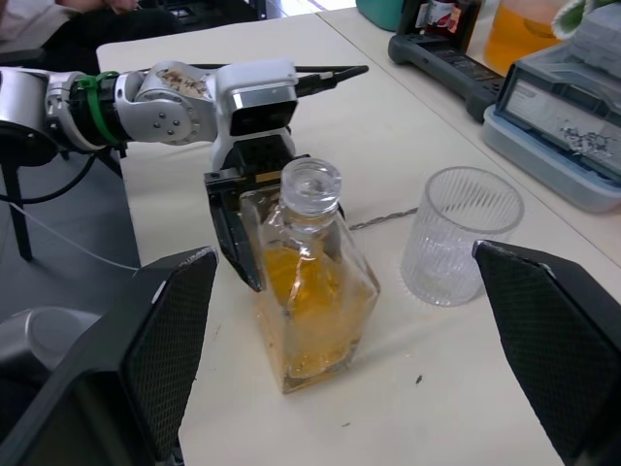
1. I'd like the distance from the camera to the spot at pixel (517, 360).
~85 mm
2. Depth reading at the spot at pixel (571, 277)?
~73 mm
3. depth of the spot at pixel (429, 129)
~475 mm
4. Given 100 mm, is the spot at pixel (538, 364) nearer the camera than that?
yep
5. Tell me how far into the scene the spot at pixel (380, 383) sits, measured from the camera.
~268 mm
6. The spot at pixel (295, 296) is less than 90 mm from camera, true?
nope
